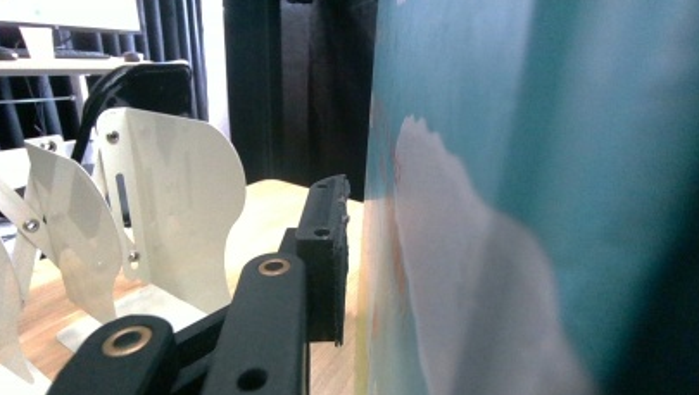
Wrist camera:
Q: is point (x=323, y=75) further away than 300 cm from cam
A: nope
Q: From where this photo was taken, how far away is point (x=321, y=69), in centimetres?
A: about 152.3 cm
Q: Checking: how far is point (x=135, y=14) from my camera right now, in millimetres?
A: about 1532 mm
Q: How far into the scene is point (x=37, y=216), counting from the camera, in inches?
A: about 10.9 in
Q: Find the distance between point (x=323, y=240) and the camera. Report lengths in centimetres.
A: about 7.7 cm
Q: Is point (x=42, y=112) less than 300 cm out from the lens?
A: yep
